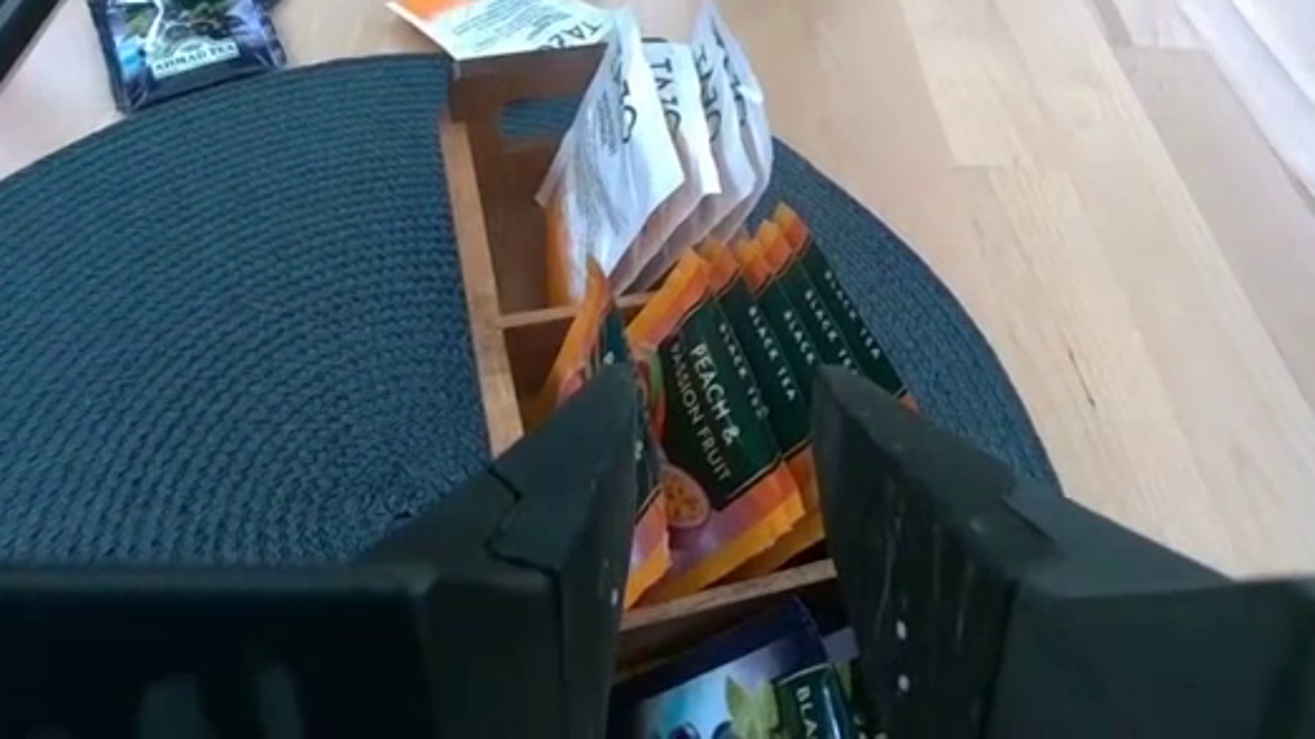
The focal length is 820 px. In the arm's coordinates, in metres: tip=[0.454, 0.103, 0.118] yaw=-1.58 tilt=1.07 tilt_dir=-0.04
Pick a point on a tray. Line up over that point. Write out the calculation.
Tray: pixel (536, 287)
Going straight down, the gripper lands at: (684, 623)
Error right in the image ≈ -0.040 m
Error up in the image ≈ 0.098 m
Image right, in the arm's axes = (cos(yaw), sin(yaw)) = (cos(-1.58), sin(-1.58)) = (-0.009, -1.000)
Image up, in the arm's axes = (-sin(yaw), cos(yaw)) = (1.000, -0.009)
Move = error right * image right + error up * image up = -0.040 * (-0.009, -1.000) + 0.098 * (1.000, -0.009) = (0.098, 0.039) m
Goal = tip + move = (0.454, 0.103) + (0.098, 0.039) = (0.552, 0.142) m
Length of the move = sqrt(0.098^2 + 0.039^2) = 0.105 m
Lined up before the move (within 0.02 m)? 0.105 >= 0.02, so no
